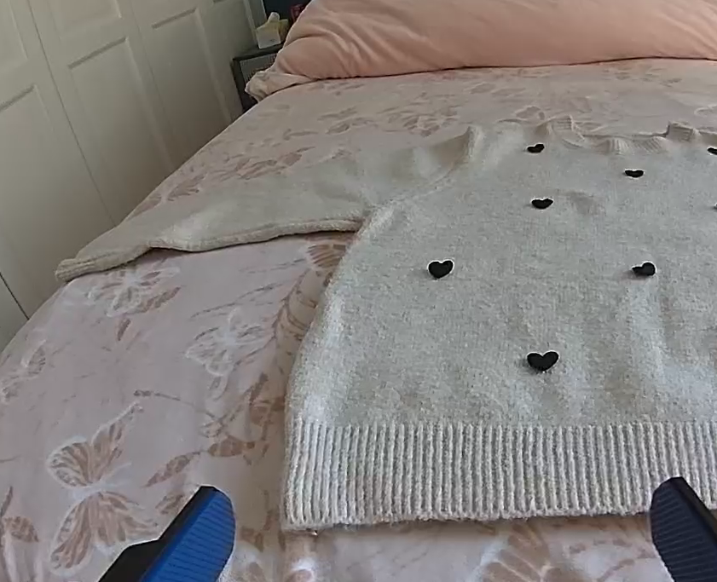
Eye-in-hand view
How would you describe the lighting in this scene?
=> Soft and somewhat dim
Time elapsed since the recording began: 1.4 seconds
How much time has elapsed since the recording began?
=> The time elapsed since the recording began is 1.4 seconds.
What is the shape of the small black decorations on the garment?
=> Heart-shaped
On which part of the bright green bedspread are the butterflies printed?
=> The bedspread is pale pink, not green
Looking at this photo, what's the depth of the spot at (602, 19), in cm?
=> Approximately 86.0 cm
